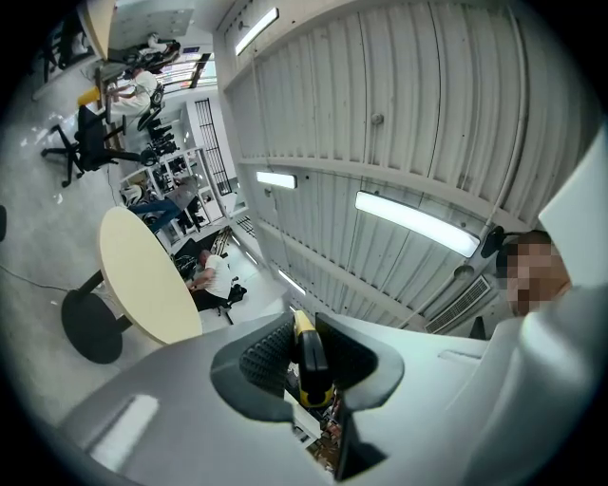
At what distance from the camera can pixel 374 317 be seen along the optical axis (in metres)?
2.661

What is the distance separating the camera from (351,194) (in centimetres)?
178.4

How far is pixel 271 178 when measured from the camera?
231.8 centimetres

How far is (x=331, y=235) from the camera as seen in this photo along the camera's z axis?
2.506 meters

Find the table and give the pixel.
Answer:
(142,276)

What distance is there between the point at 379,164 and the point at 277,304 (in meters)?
5.980

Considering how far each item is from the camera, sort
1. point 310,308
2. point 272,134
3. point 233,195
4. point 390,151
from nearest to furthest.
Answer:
point 390,151
point 272,134
point 310,308
point 233,195

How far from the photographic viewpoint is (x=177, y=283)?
0.974 metres

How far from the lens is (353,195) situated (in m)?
1.768

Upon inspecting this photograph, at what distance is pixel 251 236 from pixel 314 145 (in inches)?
225.07

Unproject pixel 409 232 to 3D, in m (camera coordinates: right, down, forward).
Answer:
(1.244, -0.114, 1.438)

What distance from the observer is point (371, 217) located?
1738mm

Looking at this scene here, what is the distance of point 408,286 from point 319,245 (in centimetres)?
174.5

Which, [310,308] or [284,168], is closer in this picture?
[284,168]

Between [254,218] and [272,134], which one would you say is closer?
[272,134]

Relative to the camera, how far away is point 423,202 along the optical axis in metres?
1.179

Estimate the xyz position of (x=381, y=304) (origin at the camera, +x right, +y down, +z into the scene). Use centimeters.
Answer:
(134.4, 106.7, 215.6)

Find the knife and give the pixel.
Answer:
[311, 365]

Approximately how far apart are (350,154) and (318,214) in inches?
44.99
